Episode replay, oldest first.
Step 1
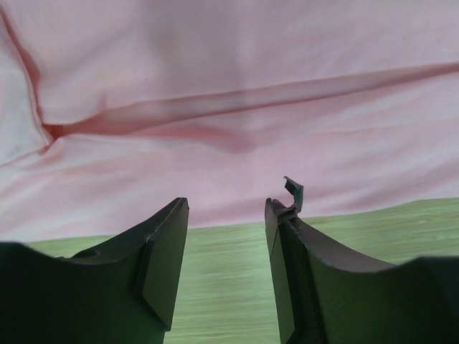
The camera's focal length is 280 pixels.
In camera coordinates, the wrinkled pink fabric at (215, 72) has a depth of 6 inches.
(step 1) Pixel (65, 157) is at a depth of 7 inches.
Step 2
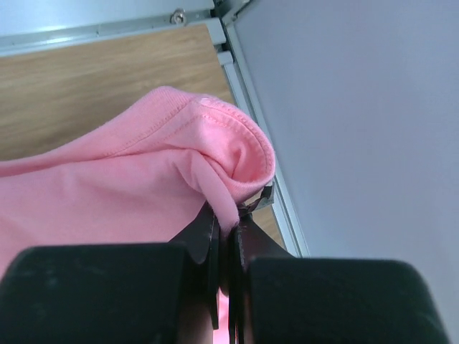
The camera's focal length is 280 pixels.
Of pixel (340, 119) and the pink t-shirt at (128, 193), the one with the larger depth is pixel (340, 119).
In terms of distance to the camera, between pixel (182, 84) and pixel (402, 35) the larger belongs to pixel (182, 84).
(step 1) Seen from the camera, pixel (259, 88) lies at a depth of 7 inches.
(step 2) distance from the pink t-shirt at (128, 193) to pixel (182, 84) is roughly 4 inches
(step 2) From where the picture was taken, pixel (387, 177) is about 8 inches away.
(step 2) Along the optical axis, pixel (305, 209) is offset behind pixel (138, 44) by 3 inches.
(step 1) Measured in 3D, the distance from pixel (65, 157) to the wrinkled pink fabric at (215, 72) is 5 inches.
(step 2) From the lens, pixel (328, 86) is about 9 inches away.
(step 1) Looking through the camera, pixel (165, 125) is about 7 inches away.
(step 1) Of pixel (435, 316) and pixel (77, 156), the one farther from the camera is pixel (77, 156).
